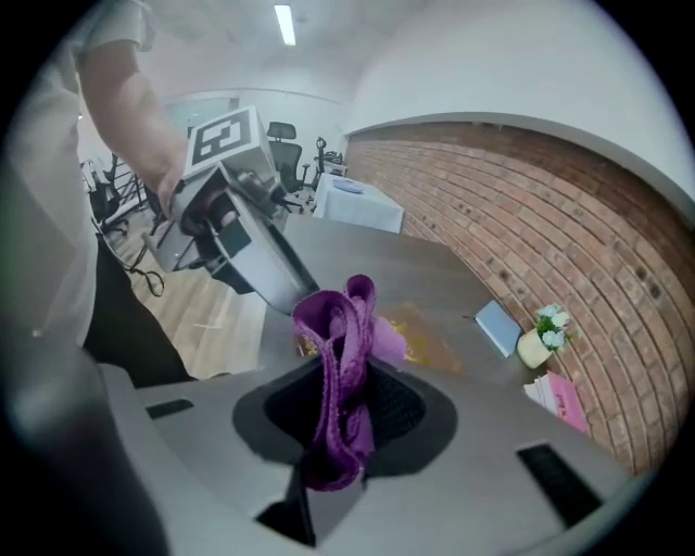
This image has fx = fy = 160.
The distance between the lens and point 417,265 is 52.0 centimetres.
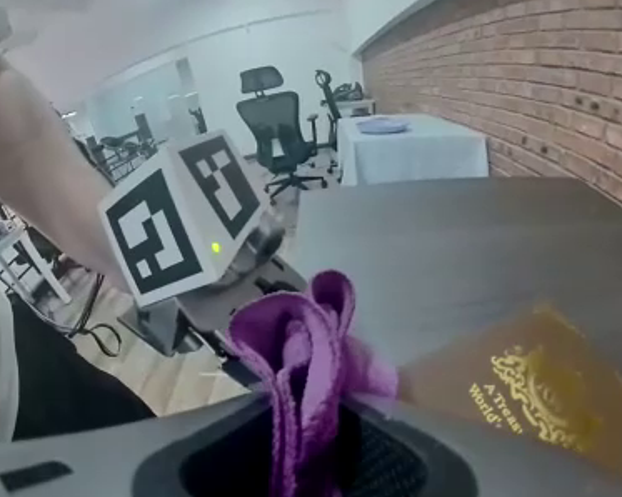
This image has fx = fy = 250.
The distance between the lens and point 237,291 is 15.6 centimetres.
